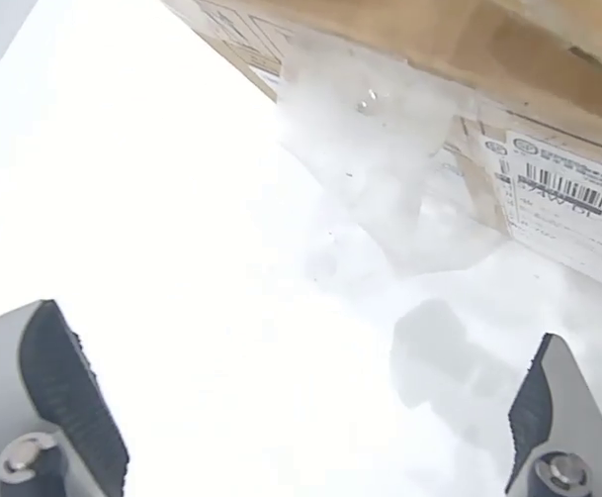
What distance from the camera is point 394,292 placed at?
27.5 cm

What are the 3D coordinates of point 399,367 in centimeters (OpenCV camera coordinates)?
(5.7, 6.8, 26.6)

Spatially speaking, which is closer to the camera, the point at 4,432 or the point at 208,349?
the point at 4,432

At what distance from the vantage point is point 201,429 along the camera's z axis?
314 millimetres

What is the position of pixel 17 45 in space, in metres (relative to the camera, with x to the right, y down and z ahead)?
(-0.268, -0.192, 0.466)

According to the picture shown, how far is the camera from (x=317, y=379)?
285 mm

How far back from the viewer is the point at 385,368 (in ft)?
0.88

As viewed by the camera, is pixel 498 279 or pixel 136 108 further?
pixel 136 108

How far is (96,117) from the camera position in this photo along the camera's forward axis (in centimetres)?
40.3

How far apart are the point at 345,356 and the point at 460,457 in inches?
3.37

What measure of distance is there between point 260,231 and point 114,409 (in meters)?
0.18

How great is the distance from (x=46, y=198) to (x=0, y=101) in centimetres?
12.9

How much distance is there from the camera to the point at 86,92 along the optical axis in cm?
41.2

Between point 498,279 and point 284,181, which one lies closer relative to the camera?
point 498,279

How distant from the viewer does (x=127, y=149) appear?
38.2 centimetres

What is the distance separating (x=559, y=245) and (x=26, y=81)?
46.6 cm

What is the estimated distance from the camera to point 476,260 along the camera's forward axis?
259 mm

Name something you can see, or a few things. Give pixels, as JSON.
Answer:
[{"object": "glossy tape", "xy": [365, 115]}]
